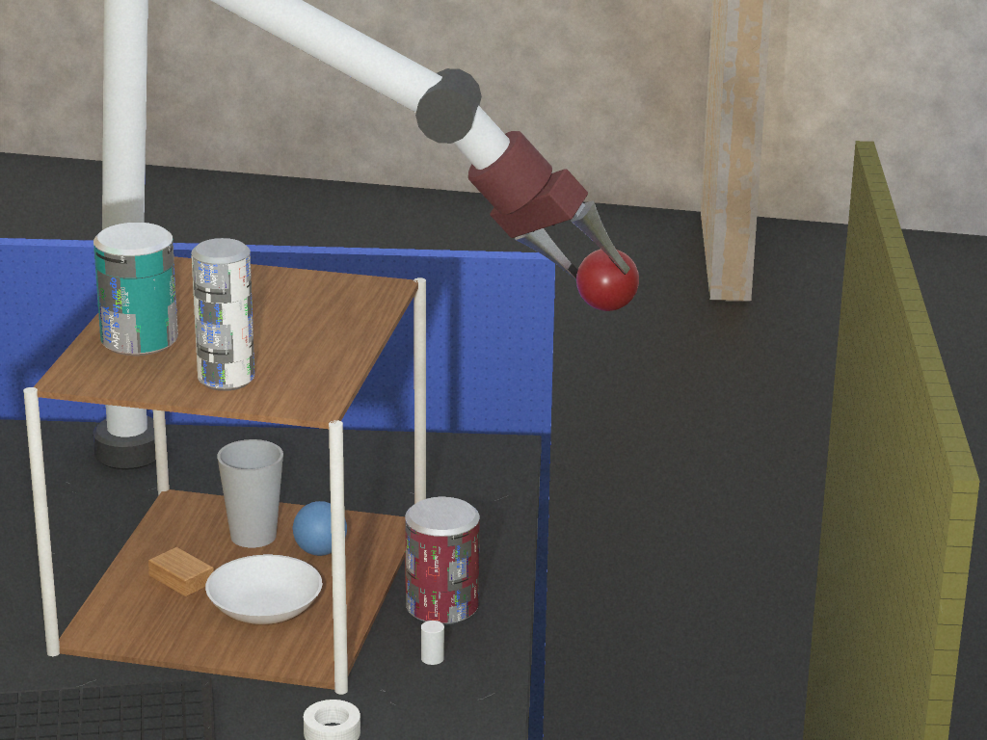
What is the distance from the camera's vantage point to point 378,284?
2315mm

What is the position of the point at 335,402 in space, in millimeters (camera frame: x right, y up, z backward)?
(-144, -30, -2079)

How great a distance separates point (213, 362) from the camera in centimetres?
208.0

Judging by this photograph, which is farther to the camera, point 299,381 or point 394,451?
point 394,451

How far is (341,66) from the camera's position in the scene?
2.31 m

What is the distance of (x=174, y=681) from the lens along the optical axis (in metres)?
2.15

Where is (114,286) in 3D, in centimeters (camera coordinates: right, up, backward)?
(-35.6, 7.8, -212.7)

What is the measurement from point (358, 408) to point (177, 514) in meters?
0.41

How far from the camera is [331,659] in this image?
2.20 m

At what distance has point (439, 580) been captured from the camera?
7.369 feet

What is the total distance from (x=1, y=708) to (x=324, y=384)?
42.4 cm

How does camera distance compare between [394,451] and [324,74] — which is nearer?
[394,451]

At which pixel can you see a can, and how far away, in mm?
(223, 313), 2057 mm

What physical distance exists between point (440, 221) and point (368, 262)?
88.33 inches

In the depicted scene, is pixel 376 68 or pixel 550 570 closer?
pixel 376 68

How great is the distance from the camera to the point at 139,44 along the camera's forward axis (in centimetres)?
235.0

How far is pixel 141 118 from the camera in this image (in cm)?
239.0

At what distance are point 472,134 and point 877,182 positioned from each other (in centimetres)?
42.7
